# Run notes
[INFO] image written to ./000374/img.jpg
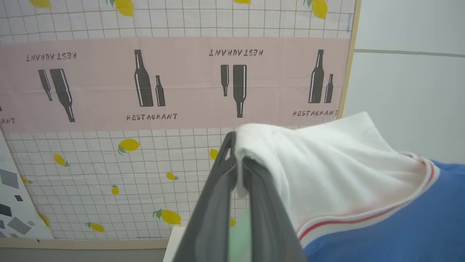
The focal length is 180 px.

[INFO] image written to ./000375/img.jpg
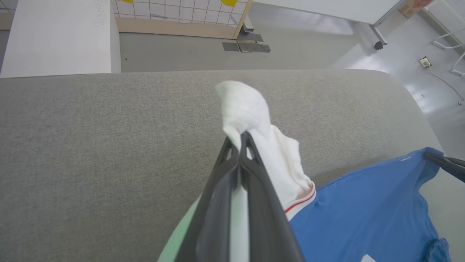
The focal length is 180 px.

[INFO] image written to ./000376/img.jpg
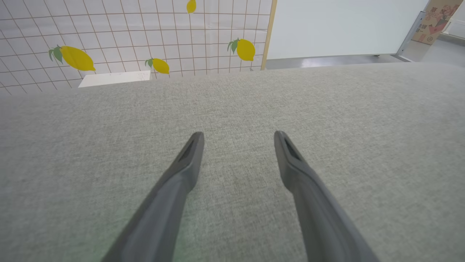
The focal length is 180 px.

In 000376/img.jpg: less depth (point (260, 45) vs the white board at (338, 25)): point (260, 45)
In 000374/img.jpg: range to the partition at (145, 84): 22.6in
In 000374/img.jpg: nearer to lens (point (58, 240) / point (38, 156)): point (38, 156)
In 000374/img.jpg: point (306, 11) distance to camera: 21.6in
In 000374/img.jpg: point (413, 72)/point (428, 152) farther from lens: point (428, 152)
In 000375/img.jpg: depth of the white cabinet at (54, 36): 16.4in
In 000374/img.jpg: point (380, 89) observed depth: 33.4in
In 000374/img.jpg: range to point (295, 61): 23.5in
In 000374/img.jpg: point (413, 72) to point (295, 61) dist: 28.8in
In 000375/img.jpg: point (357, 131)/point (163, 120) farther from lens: point (357, 131)
